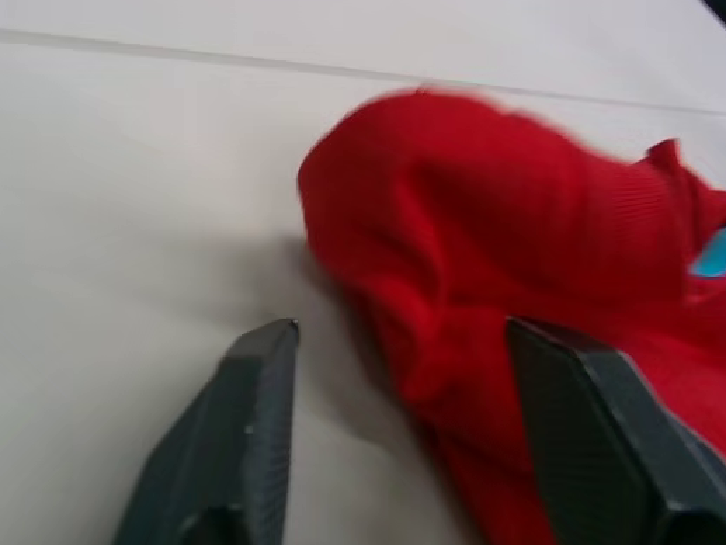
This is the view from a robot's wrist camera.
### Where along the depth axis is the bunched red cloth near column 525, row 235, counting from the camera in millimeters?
The picture puts the bunched red cloth near column 525, row 235 at a depth of 99 mm.

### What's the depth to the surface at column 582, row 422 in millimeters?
The range from the camera to the surface at column 582, row 422 is 69 mm.

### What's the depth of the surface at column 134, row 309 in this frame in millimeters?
From where the picture was taken, the surface at column 134, row 309 is about 98 mm away.

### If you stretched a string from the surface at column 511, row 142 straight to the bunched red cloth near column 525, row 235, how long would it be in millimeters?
The vector from the surface at column 511, row 142 to the bunched red cloth near column 525, row 235 has a length of 16 mm.

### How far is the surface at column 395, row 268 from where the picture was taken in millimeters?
In camera coordinates, the surface at column 395, row 268 has a depth of 98 mm.

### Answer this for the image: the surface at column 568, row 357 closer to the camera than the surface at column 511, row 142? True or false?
true

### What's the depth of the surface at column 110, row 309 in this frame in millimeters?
The surface at column 110, row 309 appears at a camera distance of 96 mm.

